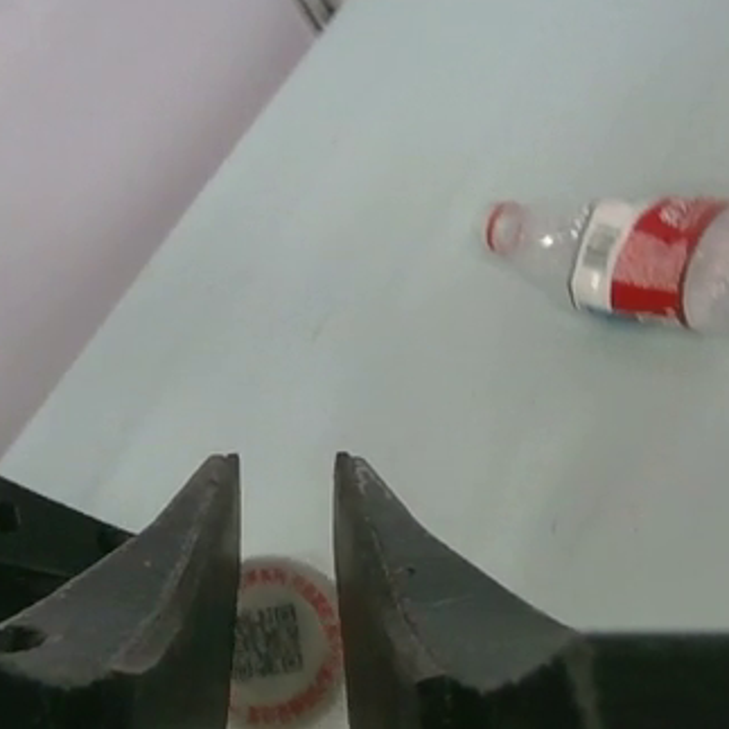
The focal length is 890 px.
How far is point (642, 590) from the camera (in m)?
0.397
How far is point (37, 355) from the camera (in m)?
0.812
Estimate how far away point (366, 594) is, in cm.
9.2
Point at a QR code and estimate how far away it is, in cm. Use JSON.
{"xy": [269, 633], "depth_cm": 13.9}
